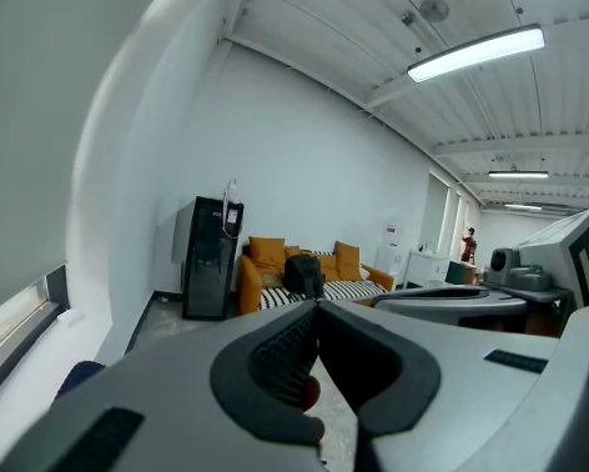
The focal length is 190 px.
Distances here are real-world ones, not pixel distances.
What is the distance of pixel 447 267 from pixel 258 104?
440.1 centimetres

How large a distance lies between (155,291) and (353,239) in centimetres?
233.8

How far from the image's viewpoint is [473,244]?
4145mm

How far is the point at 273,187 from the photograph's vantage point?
6.236ft

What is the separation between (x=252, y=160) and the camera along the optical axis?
175.3 cm

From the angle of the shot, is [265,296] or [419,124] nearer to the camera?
[265,296]

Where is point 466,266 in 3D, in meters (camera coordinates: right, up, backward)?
(3.793, -0.818, -3.288)

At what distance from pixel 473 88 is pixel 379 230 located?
2256 millimetres

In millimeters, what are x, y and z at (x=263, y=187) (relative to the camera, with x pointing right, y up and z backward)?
(-314, 481, -1859)

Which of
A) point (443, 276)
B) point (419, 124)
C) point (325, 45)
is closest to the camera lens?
point (325, 45)

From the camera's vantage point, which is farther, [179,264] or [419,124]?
[419,124]

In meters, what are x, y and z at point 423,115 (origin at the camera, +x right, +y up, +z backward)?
(1.854, 1.706, -2.010)

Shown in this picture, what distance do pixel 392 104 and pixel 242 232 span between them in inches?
100.94

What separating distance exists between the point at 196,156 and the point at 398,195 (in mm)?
2874

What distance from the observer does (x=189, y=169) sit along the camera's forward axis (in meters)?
1.53

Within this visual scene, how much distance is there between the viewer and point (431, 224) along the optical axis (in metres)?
3.52

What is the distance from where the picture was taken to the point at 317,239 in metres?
2.24

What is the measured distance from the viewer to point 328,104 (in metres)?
1.95

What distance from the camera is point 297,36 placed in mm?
1284

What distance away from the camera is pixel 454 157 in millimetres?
2864

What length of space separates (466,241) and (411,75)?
540.4 cm

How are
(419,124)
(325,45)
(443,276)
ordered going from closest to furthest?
(325,45) < (419,124) < (443,276)

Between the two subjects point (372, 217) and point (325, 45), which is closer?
point (325, 45)
